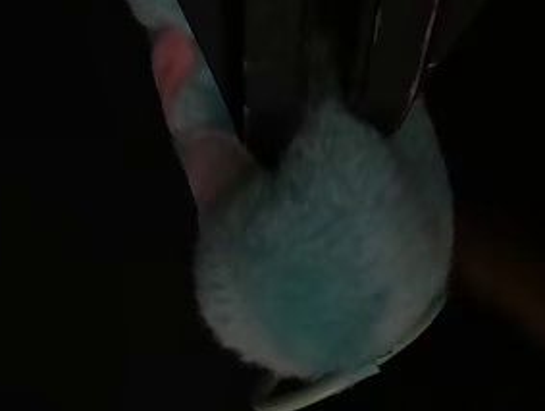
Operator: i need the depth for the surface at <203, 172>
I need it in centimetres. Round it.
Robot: 10 cm
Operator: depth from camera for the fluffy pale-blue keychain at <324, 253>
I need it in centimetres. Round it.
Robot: 9 cm
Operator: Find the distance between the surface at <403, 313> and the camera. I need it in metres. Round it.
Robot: 0.09 m
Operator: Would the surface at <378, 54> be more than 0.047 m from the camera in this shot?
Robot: yes
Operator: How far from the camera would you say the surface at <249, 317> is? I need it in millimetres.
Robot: 88 mm
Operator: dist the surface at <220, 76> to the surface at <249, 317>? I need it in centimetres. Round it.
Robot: 3 cm
